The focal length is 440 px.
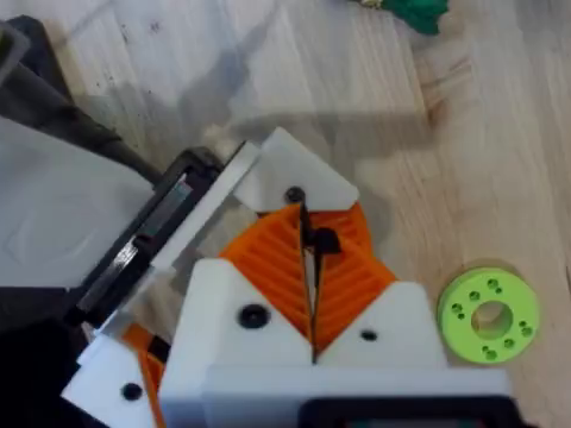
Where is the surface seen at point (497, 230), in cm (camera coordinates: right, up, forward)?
(19.2, -1.5, 38.6)

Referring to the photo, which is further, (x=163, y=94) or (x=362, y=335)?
(x=163, y=94)

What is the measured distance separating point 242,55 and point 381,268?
10.21 inches

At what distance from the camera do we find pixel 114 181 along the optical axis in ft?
0.586

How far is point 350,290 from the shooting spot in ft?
0.539

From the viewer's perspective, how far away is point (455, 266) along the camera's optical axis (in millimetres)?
394

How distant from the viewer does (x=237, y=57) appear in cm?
36.6

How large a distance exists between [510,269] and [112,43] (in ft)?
1.320

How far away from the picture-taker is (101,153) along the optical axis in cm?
19.6

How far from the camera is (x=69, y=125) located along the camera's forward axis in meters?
0.194

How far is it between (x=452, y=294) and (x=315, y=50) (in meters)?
0.242

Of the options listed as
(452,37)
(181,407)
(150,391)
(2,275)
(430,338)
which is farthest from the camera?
(452,37)

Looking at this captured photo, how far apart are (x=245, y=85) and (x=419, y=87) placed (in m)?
0.148

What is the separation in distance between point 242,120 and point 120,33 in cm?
12.2

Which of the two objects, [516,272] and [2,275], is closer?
[2,275]

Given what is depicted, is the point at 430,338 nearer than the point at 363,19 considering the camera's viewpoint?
Yes

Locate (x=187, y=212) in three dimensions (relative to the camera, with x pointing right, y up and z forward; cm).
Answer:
(-4.3, 0.1, 19.5)

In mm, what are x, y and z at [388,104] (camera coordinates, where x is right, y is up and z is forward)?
(88, 95, 368)

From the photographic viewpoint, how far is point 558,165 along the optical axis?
1.224 ft

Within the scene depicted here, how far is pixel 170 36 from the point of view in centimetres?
36.5

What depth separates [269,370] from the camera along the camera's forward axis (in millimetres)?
111

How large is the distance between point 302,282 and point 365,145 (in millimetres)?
240

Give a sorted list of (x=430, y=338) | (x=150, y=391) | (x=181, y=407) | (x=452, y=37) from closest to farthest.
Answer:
(x=181, y=407), (x=430, y=338), (x=150, y=391), (x=452, y=37)
